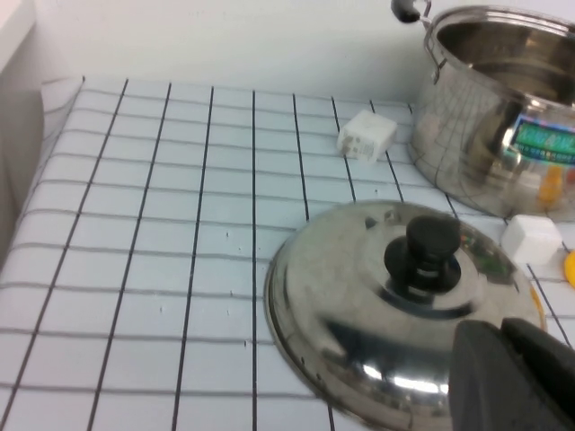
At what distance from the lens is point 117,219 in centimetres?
43.8

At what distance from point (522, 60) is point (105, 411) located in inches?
21.10

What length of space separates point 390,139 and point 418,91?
0.490ft

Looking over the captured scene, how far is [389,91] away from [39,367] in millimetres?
505

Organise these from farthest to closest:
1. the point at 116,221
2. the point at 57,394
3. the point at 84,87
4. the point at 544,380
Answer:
the point at 84,87
the point at 116,221
the point at 57,394
the point at 544,380

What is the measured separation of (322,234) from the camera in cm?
40.3

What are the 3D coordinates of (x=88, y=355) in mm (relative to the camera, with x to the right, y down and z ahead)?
(-122, 82, 340)

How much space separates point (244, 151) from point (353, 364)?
280 mm

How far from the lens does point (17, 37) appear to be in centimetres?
53.8

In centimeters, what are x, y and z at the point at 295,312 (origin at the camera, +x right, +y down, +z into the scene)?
(0.7, 5.8, 35.3)

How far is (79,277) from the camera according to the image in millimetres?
387

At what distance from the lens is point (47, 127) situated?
571 millimetres

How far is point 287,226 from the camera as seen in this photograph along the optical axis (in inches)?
18.16

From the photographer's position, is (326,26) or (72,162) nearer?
(72,162)

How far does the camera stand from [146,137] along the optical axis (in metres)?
0.53

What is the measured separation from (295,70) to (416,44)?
0.14 meters

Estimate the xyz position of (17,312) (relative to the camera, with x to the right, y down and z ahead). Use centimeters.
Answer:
(-17.4, 5.9, 35.7)

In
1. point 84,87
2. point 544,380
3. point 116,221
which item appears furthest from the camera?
point 84,87

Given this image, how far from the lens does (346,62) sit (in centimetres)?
64.1

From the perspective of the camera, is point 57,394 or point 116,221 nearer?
point 57,394

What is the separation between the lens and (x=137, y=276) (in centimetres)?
39.5

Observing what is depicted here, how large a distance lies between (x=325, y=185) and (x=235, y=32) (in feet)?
0.71

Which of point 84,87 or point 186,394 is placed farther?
point 84,87
